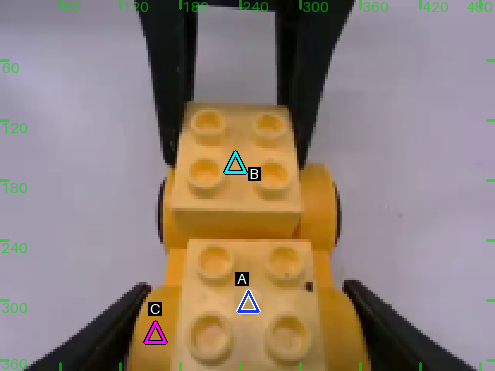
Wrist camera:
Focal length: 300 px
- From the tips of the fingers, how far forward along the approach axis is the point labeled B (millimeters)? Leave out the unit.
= 6
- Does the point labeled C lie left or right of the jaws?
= left
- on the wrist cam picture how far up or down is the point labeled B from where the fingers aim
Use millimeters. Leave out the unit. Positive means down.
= -43
